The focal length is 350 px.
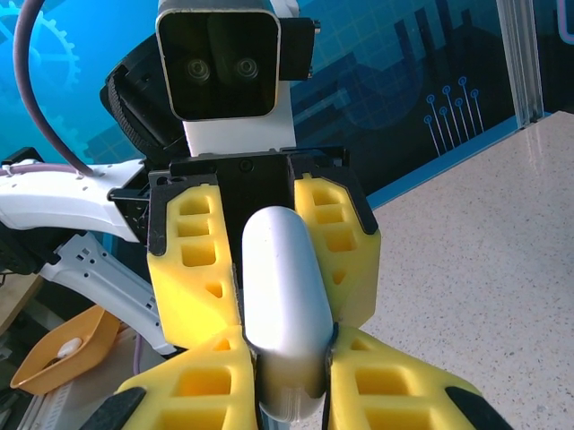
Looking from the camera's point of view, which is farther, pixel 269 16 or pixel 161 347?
pixel 161 347

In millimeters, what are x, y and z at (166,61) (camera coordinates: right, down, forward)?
(-43, -56, 124)

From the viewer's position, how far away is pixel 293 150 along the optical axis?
168 millimetres

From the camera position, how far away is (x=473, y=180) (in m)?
0.678

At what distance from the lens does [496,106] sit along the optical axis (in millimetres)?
775

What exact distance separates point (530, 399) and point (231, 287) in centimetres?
42.4

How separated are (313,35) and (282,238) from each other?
0.300ft

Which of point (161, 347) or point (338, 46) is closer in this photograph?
point (161, 347)

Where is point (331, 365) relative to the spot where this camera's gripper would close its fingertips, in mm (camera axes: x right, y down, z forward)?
(7, -5, -23)

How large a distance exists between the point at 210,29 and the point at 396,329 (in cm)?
49.2

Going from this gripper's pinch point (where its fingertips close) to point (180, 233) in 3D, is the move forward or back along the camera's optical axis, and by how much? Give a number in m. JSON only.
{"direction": "forward", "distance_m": 0.028}

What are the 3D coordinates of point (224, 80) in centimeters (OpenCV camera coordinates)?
(-2.4, -5.3, 13.3)

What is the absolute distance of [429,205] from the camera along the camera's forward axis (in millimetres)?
685

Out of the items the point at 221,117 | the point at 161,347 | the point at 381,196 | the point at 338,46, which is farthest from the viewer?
the point at 381,196

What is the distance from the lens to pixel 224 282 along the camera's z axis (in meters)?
0.104

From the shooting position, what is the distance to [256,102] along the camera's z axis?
0.142 metres

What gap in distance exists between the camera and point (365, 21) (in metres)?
0.651

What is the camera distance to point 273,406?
8.3cm

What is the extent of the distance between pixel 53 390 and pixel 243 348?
3.215 ft

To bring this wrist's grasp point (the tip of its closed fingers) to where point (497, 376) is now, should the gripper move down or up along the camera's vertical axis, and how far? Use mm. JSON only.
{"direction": "down", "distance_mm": 149}

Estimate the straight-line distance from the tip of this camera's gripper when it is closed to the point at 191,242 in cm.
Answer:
4.8

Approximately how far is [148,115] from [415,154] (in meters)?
0.696

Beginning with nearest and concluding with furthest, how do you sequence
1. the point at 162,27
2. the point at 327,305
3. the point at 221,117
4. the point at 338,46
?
1. the point at 327,305
2. the point at 162,27
3. the point at 221,117
4. the point at 338,46

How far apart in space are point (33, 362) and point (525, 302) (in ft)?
3.416

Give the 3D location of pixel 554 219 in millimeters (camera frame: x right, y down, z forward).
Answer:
(402, 2, 524)

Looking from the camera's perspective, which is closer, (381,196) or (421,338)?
(421,338)

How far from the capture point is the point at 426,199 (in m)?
0.702
